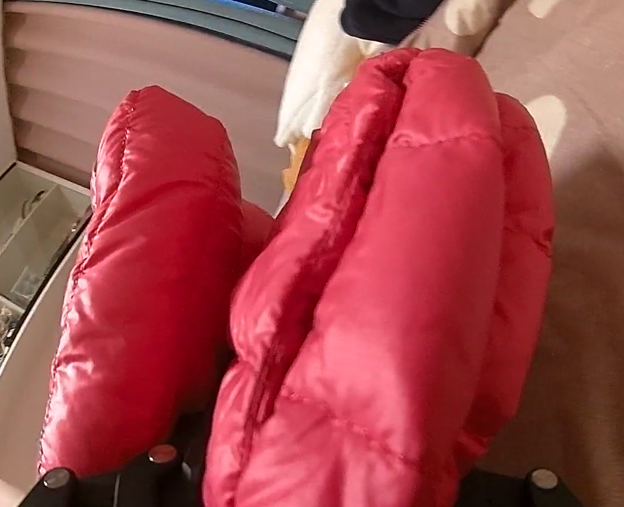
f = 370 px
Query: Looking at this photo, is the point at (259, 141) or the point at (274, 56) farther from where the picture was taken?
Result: The point at (259, 141)
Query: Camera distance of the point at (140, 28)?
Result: 116 cm
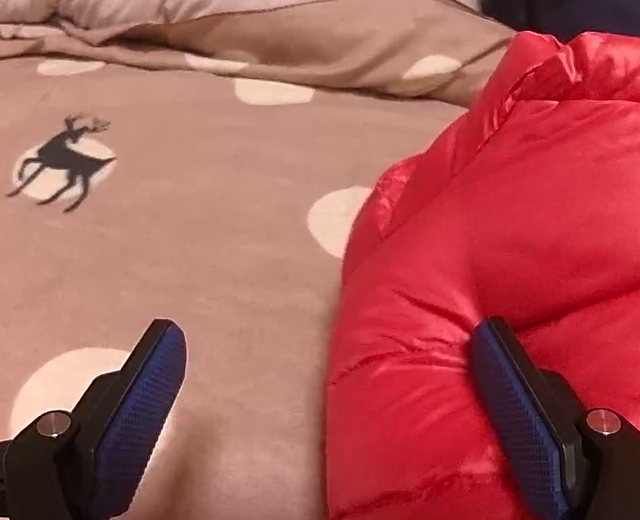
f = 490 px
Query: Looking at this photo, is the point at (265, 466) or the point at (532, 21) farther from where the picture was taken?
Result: The point at (532, 21)
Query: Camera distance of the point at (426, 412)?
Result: 11 cm
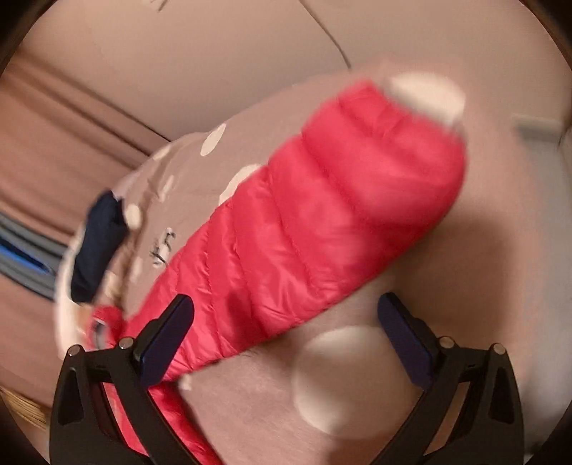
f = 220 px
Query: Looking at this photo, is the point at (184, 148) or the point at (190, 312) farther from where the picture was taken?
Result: The point at (184, 148)
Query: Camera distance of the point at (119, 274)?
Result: 44 cm
